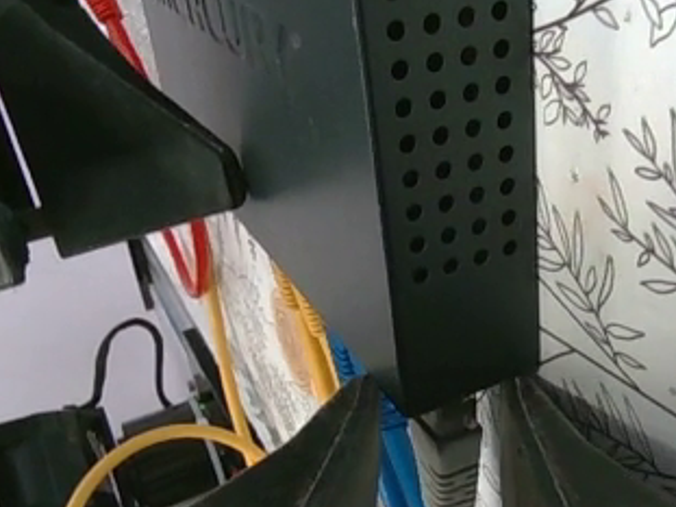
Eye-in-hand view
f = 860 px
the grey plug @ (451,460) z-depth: 0.150 m.
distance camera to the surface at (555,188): 0.119 m.
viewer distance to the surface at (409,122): 0.113 m.
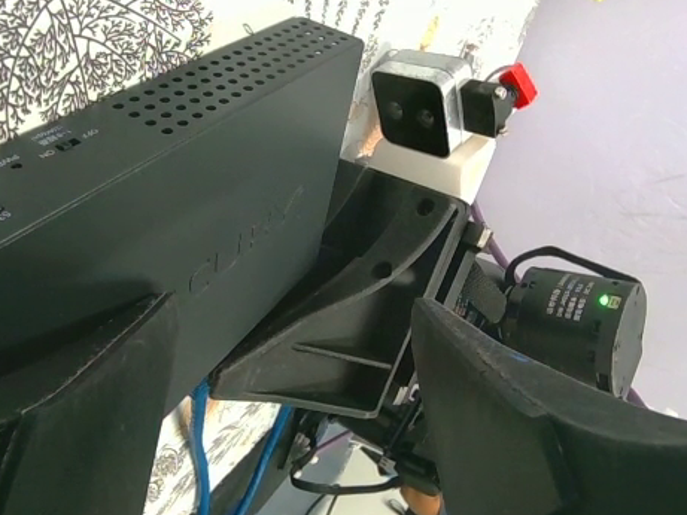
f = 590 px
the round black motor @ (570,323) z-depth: 0.288 m.
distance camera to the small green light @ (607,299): 0.286 m.
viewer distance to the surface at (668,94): 0.611 m.
